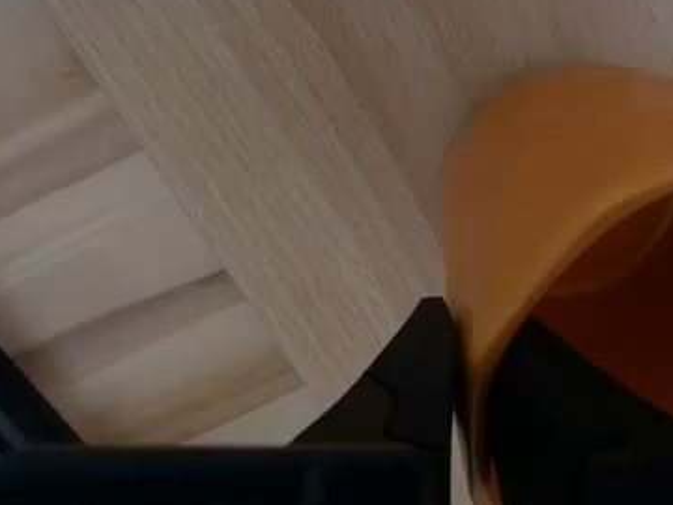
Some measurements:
- real distance the point at (141, 343) to the point at (277, 189) (cm): 10.9
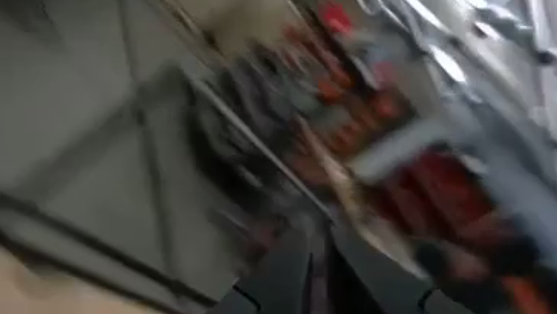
- real distance the point at (80, 88) to the point at (447, 170) (cm): 333.9
